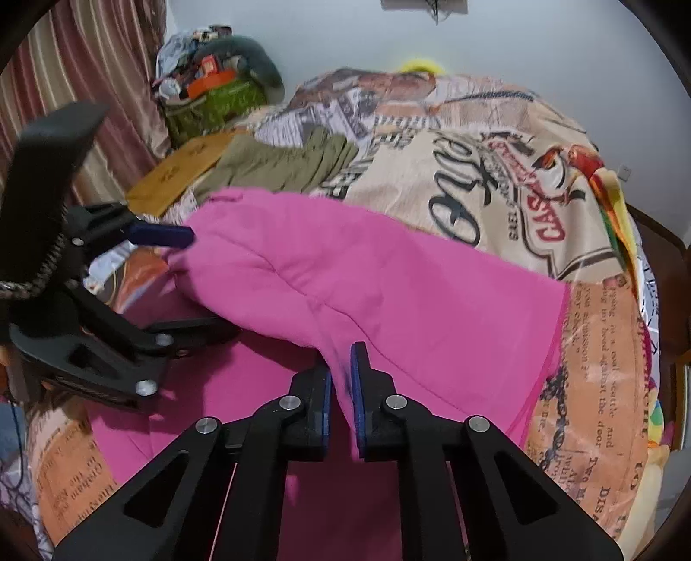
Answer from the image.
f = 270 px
If I'm looking through this camera, how far away is point <310, 317>, in centimeters? Round it. Return JSON.
=> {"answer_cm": 13}
Who is nearer to the camera, point <315, 139> or point <538, 233>? Return JSON.
=> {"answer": "point <538, 233>"}
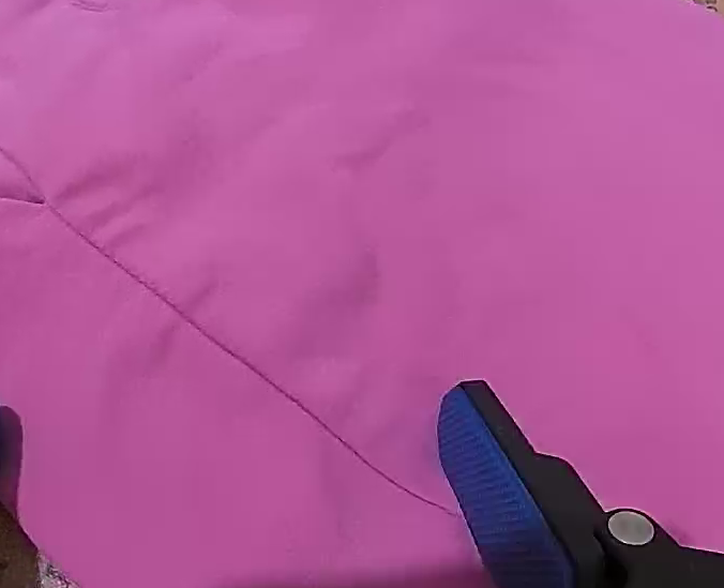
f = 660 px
If I'm looking through this camera, how far away is point <360, 292>, in centimeters? Round it. Return JSON.
=> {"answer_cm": 12}
Who is nearer to the camera, point <15, 44> or point <251, 426>? Return JSON.
=> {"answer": "point <251, 426>"}
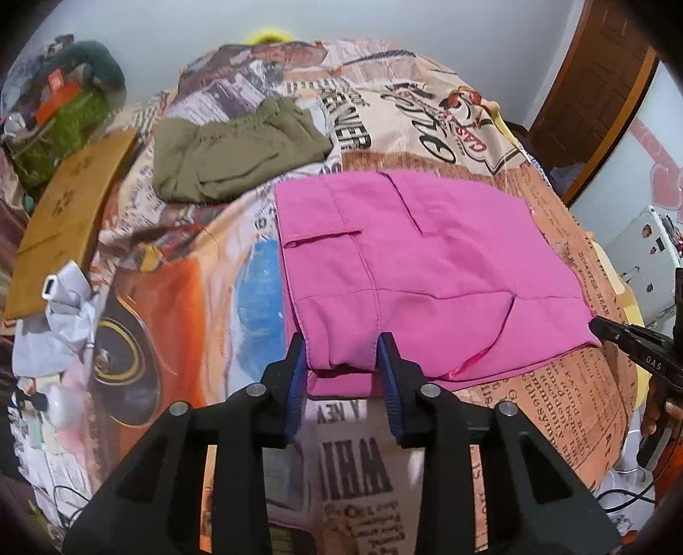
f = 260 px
If I'm looking through this camera, how far away is point <359, 460>, in centimeters? Round it. Return JSON.
=> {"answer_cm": 10}
Who is nearer to the camera, point <473, 79> or point <292, 69>? Return JSON.
=> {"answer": "point <292, 69>"}
